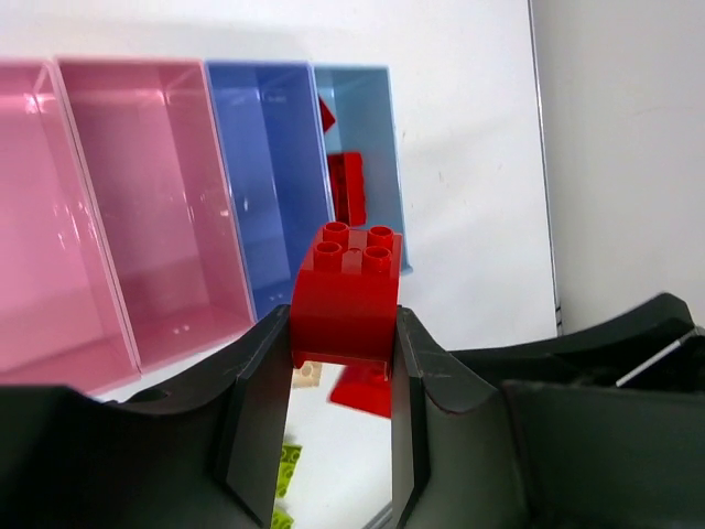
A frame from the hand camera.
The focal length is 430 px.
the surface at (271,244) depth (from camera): 36.3 centimetres.
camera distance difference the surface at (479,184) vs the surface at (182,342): 27.5 centimetres.
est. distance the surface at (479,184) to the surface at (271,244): 30.3 centimetres.
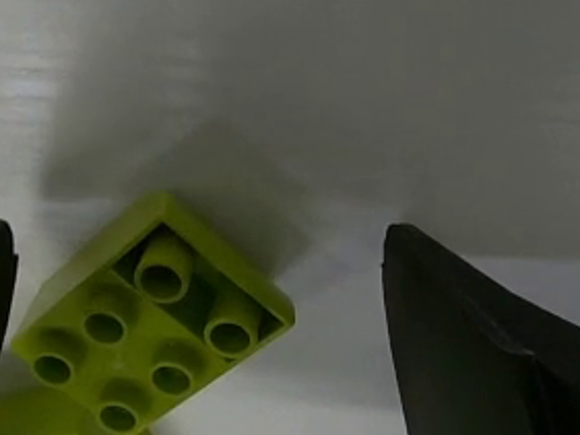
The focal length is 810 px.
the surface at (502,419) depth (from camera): 9.0 centimetres.
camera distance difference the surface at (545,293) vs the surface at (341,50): 2.4 centimetres.
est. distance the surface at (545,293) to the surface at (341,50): 6.2 centimetres.
